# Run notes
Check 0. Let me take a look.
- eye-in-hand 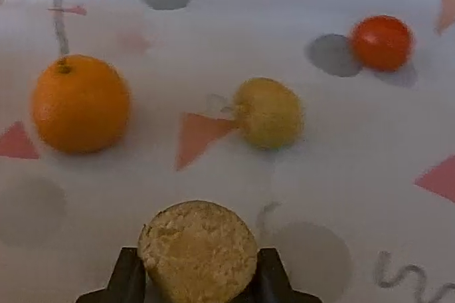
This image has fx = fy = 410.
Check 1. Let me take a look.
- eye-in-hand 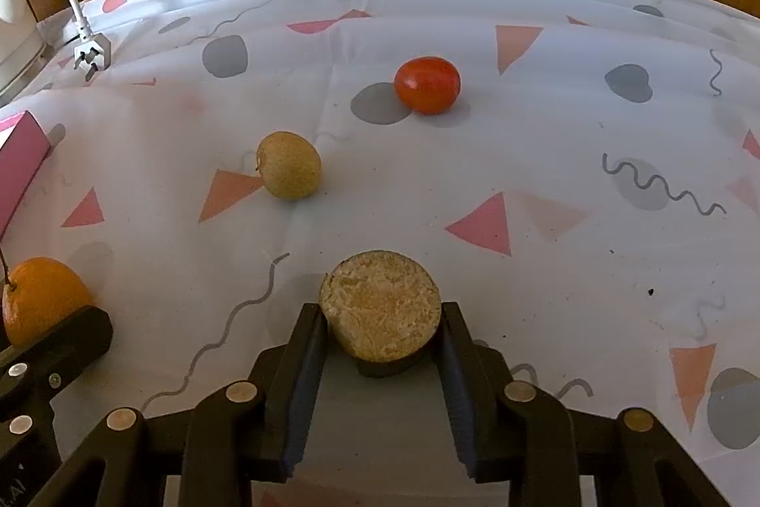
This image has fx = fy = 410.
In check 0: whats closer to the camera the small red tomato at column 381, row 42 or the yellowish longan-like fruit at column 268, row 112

In the comparison between the small red tomato at column 381, row 42 and the yellowish longan-like fruit at column 268, row 112, the closer to the camera is the yellowish longan-like fruit.

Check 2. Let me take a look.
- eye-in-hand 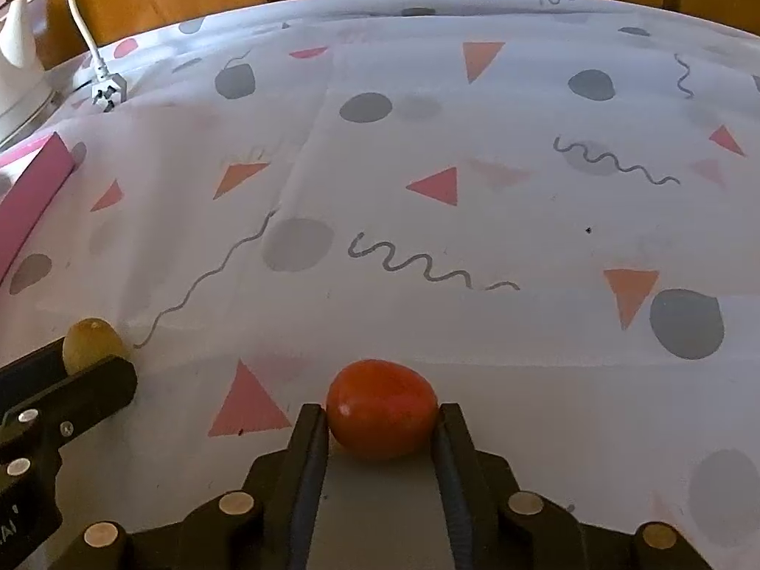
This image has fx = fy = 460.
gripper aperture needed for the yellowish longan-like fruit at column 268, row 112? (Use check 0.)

The width across the yellowish longan-like fruit at column 268, row 112 works out to 2.8 centimeters.

